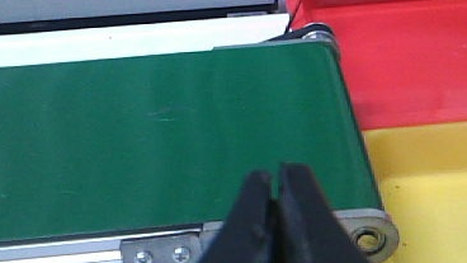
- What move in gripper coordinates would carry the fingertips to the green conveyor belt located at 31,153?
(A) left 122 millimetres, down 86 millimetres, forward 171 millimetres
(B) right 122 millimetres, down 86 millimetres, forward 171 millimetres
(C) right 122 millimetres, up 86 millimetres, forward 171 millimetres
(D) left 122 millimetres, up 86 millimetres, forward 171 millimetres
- (A) left 122 millimetres, down 86 millimetres, forward 171 millimetres
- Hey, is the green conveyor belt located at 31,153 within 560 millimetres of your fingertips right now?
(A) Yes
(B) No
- (A) Yes
